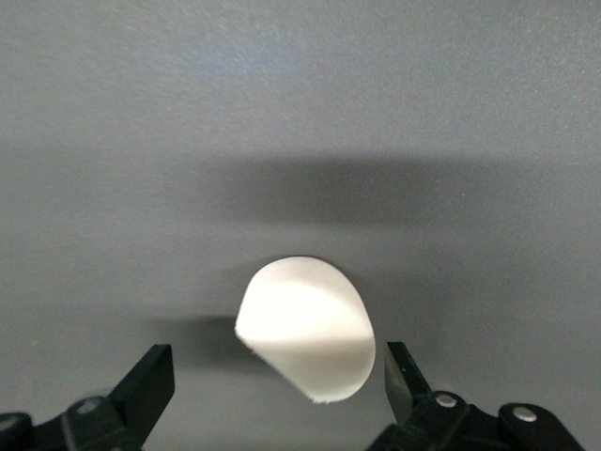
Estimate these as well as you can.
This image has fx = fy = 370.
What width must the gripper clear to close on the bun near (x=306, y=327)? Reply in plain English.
For the bun near (x=306, y=327), the width is 2.6 inches.
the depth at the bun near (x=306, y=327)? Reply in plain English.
The photo places the bun near (x=306, y=327) at a depth of 6.0 inches.
